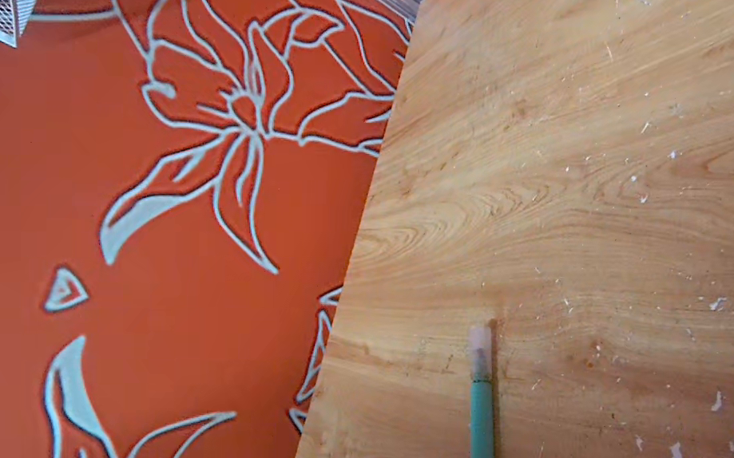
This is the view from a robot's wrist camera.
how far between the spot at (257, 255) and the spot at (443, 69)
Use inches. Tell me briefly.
Roughly 11.7 inches.

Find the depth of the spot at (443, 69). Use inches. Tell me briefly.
The spot at (443, 69) sits about 24.4 inches away.

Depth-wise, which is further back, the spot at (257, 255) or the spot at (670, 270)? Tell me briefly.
The spot at (257, 255).

